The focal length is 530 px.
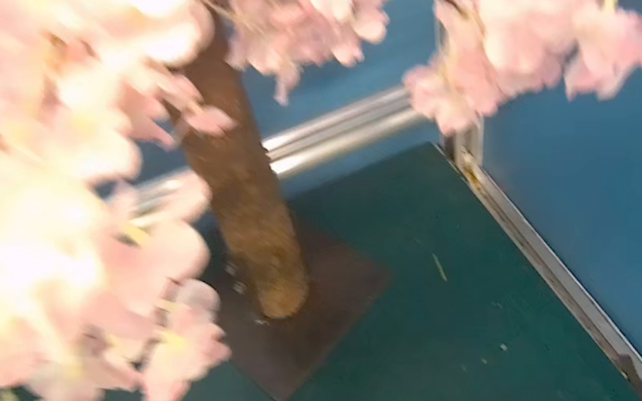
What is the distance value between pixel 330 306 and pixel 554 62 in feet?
0.961

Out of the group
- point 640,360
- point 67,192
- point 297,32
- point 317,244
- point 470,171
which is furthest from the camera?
point 470,171

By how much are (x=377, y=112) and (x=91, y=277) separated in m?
0.400

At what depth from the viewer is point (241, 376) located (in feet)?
1.458

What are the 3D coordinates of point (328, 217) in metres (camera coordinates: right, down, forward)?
(0.008, 0.017, 0.553)

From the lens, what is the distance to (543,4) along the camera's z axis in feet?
0.704

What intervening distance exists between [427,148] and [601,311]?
24.2 centimetres

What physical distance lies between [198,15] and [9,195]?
0.323 ft

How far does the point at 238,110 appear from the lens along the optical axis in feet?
1.093

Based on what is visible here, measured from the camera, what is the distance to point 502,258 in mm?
477

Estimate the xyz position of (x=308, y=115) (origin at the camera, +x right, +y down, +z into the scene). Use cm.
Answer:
(-1.1, -7.1, 50.3)

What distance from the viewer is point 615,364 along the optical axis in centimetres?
39.4

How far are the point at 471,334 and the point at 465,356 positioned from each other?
0.067ft

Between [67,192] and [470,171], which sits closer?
[67,192]

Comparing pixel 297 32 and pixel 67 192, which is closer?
pixel 67 192

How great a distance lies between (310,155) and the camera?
1.637ft

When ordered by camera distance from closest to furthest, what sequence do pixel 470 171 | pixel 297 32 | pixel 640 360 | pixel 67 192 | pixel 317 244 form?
1. pixel 67 192
2. pixel 297 32
3. pixel 640 360
4. pixel 317 244
5. pixel 470 171

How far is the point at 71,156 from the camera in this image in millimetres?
136

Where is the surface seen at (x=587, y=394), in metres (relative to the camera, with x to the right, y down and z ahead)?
(0.196, 0.133, 0.382)

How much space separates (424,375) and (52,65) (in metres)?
0.336

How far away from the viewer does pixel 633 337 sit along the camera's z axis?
40.7 centimetres

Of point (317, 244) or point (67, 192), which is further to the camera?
point (317, 244)

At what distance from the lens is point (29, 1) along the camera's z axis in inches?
7.13
